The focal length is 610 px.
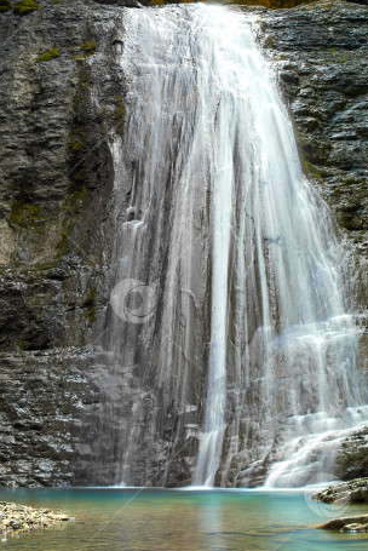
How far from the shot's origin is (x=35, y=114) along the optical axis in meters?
11.9

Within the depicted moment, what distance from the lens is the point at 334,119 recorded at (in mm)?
12043

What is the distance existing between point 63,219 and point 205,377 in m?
4.24

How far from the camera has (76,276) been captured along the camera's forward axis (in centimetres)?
974

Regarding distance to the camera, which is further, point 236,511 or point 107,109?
point 107,109

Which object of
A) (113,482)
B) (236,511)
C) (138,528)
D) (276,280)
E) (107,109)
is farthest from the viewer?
(107,109)

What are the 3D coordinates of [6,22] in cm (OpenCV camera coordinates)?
(-392, -558, 1326)

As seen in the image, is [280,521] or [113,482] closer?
[280,521]

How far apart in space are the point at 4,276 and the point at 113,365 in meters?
2.57

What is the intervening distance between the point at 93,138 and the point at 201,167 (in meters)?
2.28

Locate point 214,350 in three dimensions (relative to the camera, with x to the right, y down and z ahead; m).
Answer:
(0.43, 1.04, 8.65)

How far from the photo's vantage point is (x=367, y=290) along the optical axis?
920cm

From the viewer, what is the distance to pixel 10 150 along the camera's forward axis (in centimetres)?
1161

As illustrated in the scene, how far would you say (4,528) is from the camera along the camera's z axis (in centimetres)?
393

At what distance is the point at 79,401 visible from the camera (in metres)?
8.29

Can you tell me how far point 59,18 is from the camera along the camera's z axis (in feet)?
43.7

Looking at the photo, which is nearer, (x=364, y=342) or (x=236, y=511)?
(x=236, y=511)

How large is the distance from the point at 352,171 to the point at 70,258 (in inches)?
216

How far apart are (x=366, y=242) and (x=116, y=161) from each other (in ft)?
14.8

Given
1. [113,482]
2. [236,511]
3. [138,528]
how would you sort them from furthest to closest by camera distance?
[113,482]
[236,511]
[138,528]

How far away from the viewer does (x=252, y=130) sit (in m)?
11.2

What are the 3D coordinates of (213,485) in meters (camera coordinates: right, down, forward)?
(0.35, 2.41, 7.29)

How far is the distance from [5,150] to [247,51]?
5540 millimetres
